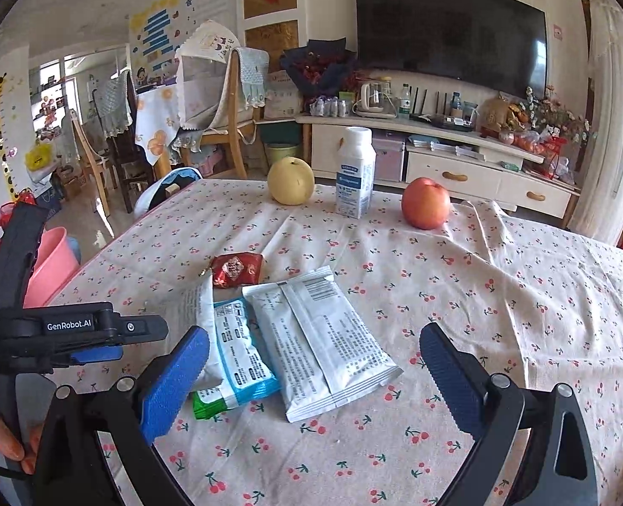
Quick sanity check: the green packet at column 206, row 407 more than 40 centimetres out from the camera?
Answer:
No.
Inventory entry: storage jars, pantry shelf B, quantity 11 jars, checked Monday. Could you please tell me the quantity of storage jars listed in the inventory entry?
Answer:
The entry lists 11 jars.
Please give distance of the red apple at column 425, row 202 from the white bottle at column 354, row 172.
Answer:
11 centimetres.
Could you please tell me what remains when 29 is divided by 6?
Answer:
The remainder is 5, since 6 times 4 is 24.
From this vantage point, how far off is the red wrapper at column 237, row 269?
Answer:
28 centimetres.
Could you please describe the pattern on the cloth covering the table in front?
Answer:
Small red cherry-like prints
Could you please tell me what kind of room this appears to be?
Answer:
A living room
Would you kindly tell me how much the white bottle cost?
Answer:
I'm sorry, but the photo doesn't show what the bottle cost.
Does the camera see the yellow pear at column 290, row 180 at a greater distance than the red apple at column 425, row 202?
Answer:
Yes.
